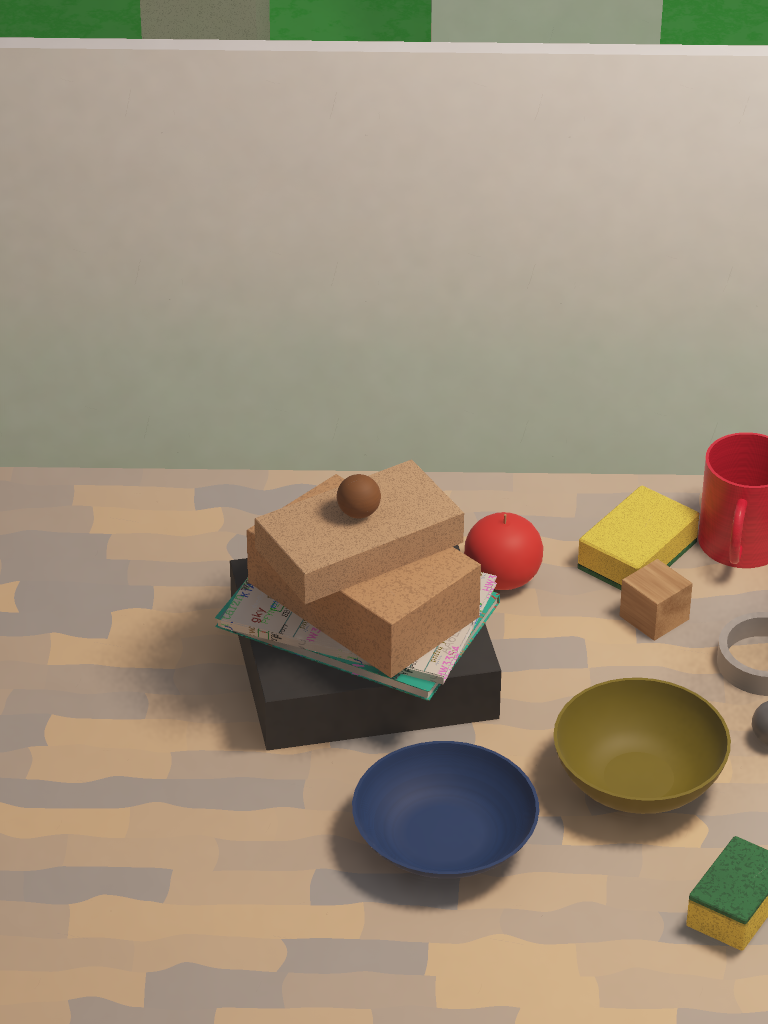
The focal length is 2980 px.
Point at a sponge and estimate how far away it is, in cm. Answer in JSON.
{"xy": [732, 895], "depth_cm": 253.4}
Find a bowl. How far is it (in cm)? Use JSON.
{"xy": [641, 744], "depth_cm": 272.4}
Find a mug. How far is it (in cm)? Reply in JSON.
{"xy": [736, 501], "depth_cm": 287.4}
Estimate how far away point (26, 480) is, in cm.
302.4
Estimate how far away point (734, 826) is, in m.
2.652
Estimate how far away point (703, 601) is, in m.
2.886
